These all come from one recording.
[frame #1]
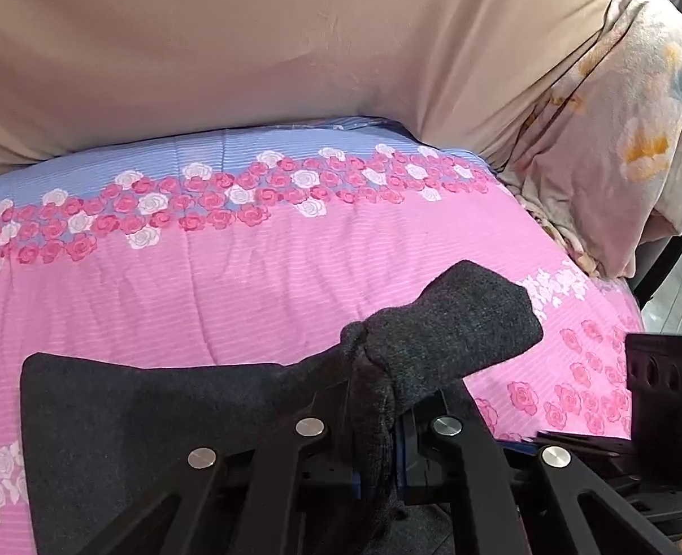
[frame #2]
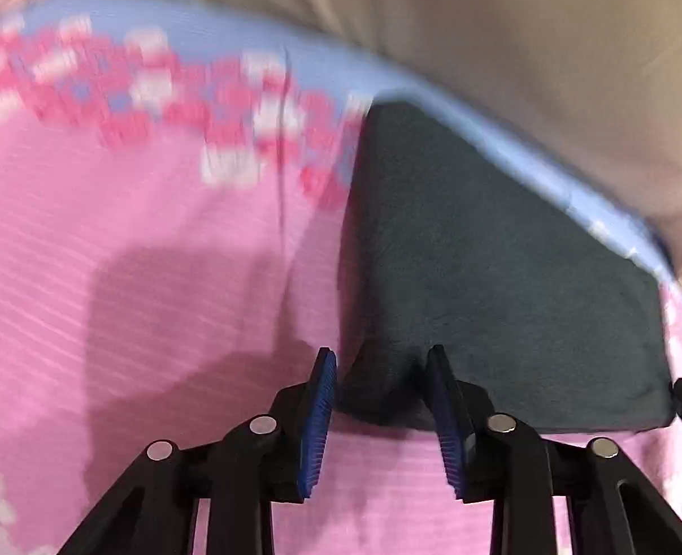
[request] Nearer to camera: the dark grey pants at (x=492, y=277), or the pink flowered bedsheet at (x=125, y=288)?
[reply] The pink flowered bedsheet.
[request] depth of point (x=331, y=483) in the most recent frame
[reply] 12.5 cm.
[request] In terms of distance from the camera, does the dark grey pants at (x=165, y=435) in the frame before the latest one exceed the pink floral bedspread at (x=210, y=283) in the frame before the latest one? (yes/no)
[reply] No.
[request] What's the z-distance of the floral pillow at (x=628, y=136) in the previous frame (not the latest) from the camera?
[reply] 41.2 cm.
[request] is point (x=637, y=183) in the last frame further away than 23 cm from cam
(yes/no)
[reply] Yes.
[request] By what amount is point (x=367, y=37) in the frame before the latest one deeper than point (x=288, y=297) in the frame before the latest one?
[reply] 7.5 cm.
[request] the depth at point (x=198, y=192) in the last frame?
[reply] 16.4 cm.
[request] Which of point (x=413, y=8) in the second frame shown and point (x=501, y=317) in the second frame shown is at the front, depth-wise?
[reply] Point (x=501, y=317) in the second frame shown.
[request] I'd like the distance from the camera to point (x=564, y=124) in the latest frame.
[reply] 27.5 cm.
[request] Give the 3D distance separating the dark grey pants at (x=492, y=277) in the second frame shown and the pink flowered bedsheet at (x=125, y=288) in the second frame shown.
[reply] 18.7 cm.
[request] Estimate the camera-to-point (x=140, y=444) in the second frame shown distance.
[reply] 10.5 cm.
